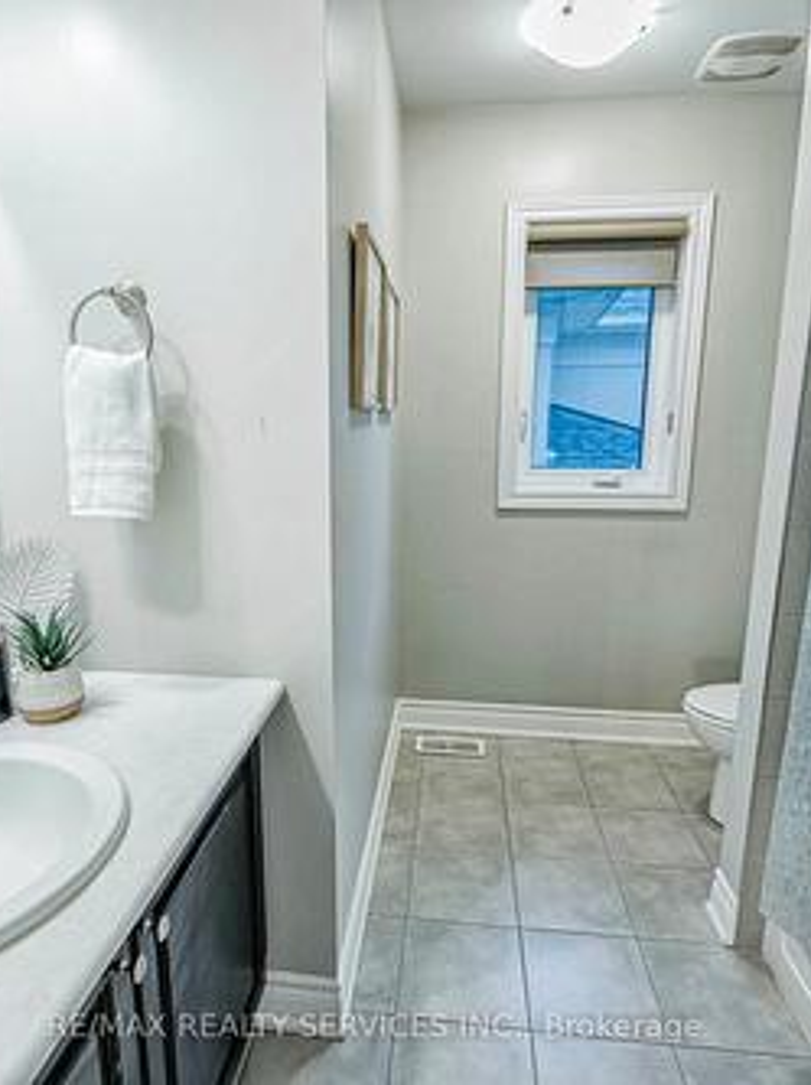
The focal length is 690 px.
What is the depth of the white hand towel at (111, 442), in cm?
123.1
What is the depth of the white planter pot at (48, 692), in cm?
119.5
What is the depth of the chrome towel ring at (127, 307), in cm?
125.7
